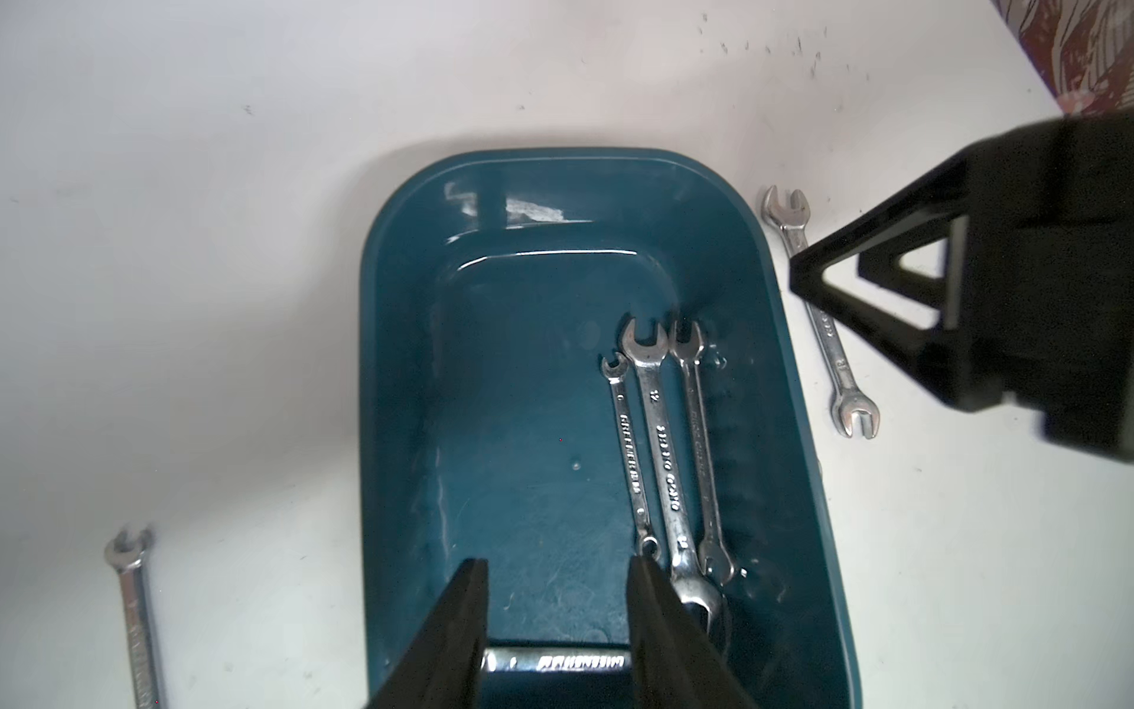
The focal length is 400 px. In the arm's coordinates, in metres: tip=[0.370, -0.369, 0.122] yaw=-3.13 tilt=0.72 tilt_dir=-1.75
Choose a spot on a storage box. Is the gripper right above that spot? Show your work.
Storage box: pixel (521, 399)
Going straight down, the gripper lands at: (528, 509)
Gap right in the picture ≈ -0.004 m
Gap up in the picture ≈ 0.050 m
Picture right, in the arm's axes = (cos(yaw), sin(yaw)) = (cos(-3.13), sin(-3.13)) = (-1.000, -0.012)
Picture up, in the arm's axes = (-sin(yaw), cos(yaw)) = (0.012, -1.000)
Move = gap right × picture right + gap up × picture up = -0.004 × (-1.000, -0.012) + 0.050 × (0.012, -1.000) = (0.005, -0.050) m
New position = tip + move = (0.370, -0.369) + (0.005, -0.050) = (0.375, -0.419) m
Distance to move = √(0.005² + (-0.050)²) = 0.050 m
Lined up (within 0.02 m)? 0.050 ≥ 0.02, so no
